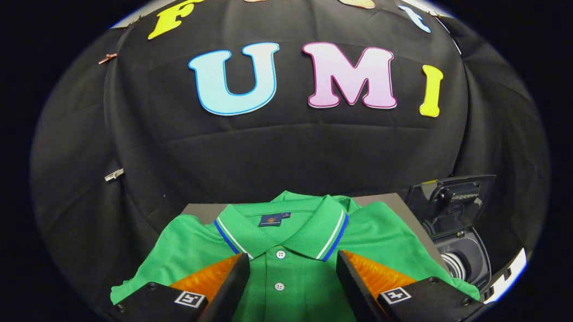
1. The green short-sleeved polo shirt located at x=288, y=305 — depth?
Roughly 10.2 centimetres
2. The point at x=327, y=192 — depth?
Roughly 83.1 centimetres
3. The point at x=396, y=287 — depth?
Roughly 6.2 centimetres
